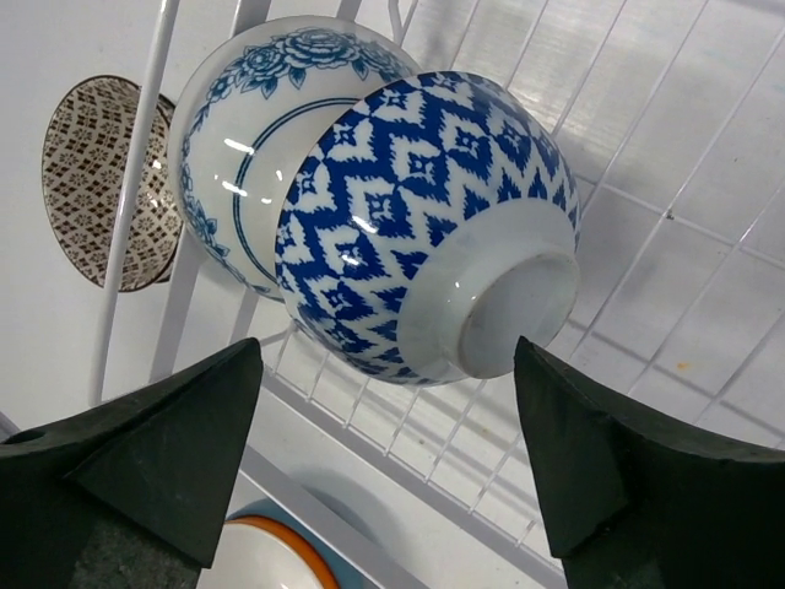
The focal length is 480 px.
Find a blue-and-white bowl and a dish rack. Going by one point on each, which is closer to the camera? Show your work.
Blue-and-white bowl: pixel (429, 227), depth ≈ 12.9 cm
Dish rack: pixel (666, 123), depth ≈ 21.3 cm
Compare the depths: 12.9 < 21.3
Closer: blue-and-white bowl
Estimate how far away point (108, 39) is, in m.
0.351
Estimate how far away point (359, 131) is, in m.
0.137
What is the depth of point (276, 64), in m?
0.153
